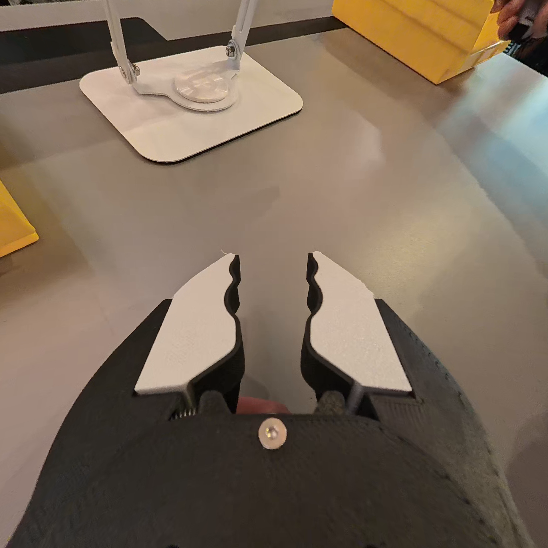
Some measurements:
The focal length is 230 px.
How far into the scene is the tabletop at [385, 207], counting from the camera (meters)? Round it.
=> I'd estimate 0.25 meters.
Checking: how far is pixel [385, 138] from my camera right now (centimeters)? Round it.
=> It's 31 centimeters away.
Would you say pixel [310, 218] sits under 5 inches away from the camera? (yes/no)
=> No
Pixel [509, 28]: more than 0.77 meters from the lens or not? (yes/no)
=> No
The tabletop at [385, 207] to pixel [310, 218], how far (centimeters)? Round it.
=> ~9 centimeters
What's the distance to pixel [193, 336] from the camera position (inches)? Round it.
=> The depth is 3 inches.
